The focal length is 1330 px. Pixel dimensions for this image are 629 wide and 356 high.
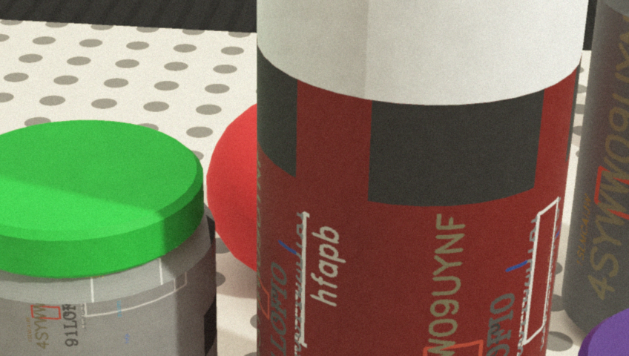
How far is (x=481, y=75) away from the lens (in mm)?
321

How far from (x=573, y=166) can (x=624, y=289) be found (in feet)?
0.55

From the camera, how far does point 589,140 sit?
48.0cm

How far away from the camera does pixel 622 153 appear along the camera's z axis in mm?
464

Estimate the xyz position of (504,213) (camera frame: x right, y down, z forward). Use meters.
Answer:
(0.049, 0.009, 0.343)

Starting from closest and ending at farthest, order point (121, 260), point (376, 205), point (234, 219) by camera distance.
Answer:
1. point (376, 205)
2. point (121, 260)
3. point (234, 219)

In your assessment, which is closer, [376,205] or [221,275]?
[376,205]

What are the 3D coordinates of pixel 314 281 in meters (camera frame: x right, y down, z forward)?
(0.000, 0.028, 0.357)

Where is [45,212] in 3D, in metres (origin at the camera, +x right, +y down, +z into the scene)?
(-0.074, 0.009, 0.364)

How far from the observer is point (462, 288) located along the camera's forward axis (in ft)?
1.15

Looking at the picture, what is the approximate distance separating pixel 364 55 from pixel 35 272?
11.0 centimetres

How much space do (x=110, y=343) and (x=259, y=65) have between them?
88mm

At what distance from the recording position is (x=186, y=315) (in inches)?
15.07

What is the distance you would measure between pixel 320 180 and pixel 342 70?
0.03 metres

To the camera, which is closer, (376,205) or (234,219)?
(376,205)

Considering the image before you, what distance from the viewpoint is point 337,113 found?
331 millimetres

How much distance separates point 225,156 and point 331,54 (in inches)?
7.71

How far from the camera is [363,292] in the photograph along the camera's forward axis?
350 mm

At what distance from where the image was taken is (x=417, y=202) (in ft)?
1.10

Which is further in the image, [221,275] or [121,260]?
[221,275]

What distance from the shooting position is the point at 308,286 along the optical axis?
0.36m

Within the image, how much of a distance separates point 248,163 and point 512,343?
6.59 inches

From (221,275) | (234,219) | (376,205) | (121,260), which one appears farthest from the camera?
(221,275)
